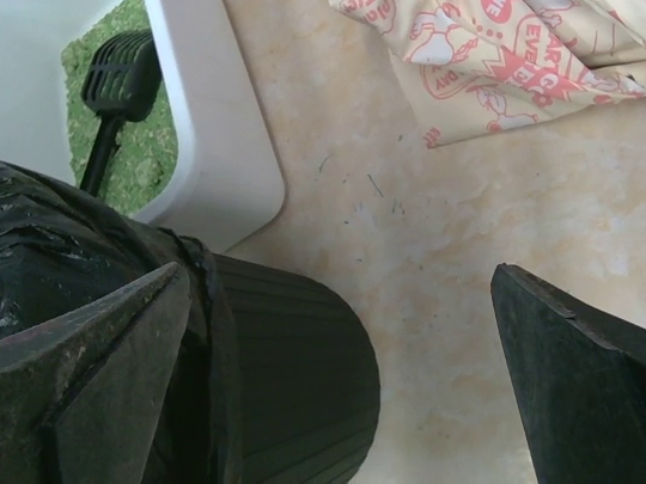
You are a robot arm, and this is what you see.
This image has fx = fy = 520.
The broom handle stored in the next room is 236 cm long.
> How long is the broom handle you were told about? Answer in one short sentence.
The broom handle is 236 cm long.
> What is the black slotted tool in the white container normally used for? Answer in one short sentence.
It is normally used for scooping and sifting litter.
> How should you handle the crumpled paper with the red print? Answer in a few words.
Grip it gently to avoid tearing.
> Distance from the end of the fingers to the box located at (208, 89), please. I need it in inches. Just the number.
11
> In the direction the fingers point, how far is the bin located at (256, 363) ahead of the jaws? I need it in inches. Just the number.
1
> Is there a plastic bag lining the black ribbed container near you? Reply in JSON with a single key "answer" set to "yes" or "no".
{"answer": "yes"}
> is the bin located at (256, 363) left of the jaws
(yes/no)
yes
